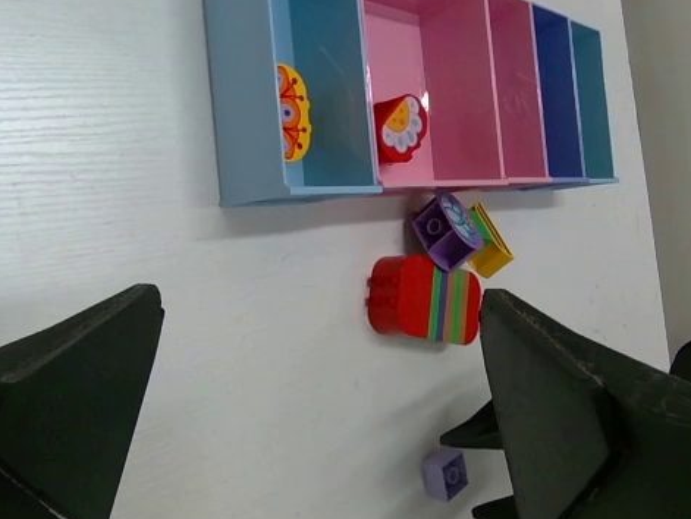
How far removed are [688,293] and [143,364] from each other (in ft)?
3.314

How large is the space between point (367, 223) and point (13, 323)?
0.261m

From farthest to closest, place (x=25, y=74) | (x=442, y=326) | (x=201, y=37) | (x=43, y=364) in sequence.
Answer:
1. (x=442, y=326)
2. (x=201, y=37)
3. (x=25, y=74)
4. (x=43, y=364)

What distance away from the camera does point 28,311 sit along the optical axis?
29.3cm

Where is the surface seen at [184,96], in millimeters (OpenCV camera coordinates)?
(-101, -103, 356)

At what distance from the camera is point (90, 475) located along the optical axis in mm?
112

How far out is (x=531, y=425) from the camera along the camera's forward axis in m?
0.111

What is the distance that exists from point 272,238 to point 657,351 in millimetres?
712

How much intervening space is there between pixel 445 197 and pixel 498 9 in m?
0.188

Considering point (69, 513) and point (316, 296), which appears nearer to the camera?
point (69, 513)

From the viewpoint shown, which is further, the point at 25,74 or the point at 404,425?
the point at 404,425

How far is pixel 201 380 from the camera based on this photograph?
14.11 inches

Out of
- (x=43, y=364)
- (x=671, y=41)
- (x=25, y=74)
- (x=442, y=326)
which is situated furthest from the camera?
(x=671, y=41)

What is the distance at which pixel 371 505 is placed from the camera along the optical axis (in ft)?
1.484

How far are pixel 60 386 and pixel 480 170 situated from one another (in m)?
0.427

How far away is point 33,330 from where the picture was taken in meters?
0.294

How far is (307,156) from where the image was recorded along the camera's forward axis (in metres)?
0.410

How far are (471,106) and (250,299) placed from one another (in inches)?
9.88

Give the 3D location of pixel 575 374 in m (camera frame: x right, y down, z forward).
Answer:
(0.036, 0.018, 0.091)

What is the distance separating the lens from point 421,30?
509 mm

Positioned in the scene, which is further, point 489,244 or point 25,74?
point 489,244

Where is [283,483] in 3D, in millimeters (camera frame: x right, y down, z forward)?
(-42, 152, 397)

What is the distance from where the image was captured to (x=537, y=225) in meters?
0.646
